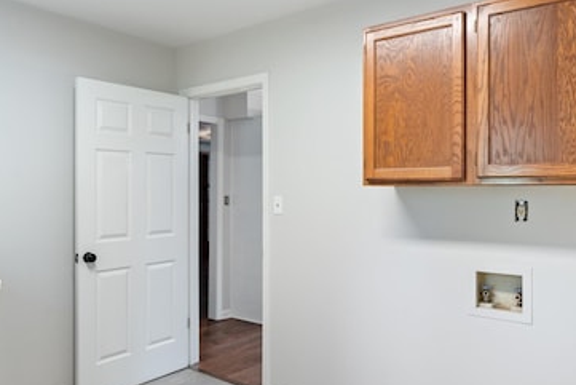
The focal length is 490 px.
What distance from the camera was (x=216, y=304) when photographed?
5.35 m

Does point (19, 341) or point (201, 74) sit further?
point (201, 74)

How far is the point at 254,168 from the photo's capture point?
5.13 meters

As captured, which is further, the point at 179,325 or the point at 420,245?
the point at 179,325

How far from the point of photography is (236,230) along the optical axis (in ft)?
17.2

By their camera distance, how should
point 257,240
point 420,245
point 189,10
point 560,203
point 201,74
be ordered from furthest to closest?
point 257,240, point 201,74, point 189,10, point 420,245, point 560,203

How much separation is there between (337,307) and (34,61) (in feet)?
7.86

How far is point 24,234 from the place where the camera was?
10.2 ft

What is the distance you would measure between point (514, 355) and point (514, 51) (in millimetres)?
1370

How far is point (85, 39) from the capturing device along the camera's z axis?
133 inches

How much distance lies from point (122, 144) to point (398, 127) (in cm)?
201

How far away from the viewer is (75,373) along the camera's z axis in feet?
10.8

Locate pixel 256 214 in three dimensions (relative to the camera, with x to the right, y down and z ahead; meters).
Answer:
(-0.32, 0.23, 5.16)

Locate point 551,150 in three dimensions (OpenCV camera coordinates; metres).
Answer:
(1.01, -0.16, 1.78)

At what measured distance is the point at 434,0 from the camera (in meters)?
2.45

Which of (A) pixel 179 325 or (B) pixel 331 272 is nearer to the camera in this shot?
(B) pixel 331 272

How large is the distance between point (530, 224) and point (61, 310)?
2.86 meters

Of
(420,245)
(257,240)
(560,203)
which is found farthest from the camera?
(257,240)

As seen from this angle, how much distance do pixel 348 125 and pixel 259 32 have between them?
3.34 ft

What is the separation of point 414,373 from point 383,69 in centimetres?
158

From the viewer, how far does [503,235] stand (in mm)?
2221

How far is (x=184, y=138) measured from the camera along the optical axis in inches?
149

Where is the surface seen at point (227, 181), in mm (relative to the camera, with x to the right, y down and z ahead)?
(-631, -125, 5280)
